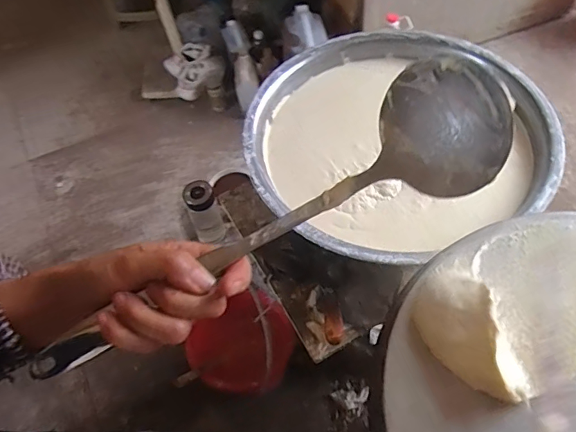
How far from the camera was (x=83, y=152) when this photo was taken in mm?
1651

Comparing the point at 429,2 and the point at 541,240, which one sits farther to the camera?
the point at 429,2

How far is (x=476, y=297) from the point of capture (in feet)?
1.34

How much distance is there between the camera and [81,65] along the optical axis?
185.5cm

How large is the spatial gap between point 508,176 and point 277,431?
0.85m

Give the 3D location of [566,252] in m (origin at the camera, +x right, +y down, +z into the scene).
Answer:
(0.284, 0.038, 0.452)

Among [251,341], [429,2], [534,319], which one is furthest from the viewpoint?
[429,2]

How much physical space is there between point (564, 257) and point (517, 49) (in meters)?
1.74

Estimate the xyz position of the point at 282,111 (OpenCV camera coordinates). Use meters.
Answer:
(-0.009, -0.202, 0.893)

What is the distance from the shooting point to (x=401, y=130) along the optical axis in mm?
338

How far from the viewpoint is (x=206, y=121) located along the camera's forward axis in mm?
1745

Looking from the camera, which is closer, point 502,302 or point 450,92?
point 450,92

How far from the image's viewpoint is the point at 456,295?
1.380 feet

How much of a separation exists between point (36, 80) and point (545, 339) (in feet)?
6.47

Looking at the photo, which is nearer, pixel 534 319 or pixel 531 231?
pixel 534 319

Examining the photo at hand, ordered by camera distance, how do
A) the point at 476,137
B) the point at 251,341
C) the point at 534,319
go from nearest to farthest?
the point at 476,137, the point at 534,319, the point at 251,341

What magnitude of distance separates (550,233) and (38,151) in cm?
167.1

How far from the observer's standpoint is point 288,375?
1235 millimetres

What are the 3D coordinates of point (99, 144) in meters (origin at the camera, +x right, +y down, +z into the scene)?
(-0.658, -0.252, 1.667)

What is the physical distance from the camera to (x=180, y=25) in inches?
73.66

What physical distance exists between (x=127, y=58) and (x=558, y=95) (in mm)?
1682

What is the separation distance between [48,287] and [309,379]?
100.3 centimetres

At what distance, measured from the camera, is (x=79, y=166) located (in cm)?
162.5
